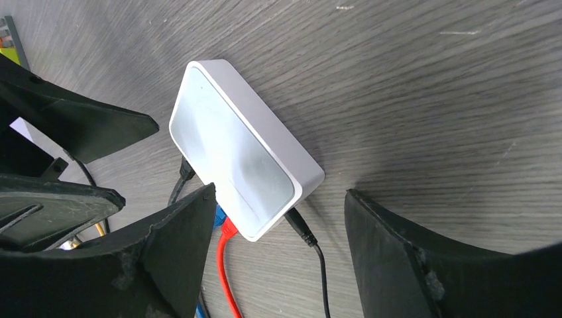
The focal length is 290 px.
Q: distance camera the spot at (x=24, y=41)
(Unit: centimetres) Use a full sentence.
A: The spot at (x=24, y=41) has a depth from the camera of 45.7 centimetres.
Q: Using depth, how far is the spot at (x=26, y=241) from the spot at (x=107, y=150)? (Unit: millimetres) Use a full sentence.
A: In the real scene, the spot at (x=26, y=241) and the spot at (x=107, y=150) are separated by 75 millimetres, point to point.
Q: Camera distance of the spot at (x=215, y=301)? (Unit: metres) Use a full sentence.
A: The camera is separated from the spot at (x=215, y=301) by 0.299 metres.
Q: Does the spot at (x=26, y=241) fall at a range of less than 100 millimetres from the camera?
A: No.
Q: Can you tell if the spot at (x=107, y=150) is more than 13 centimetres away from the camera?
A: Yes.
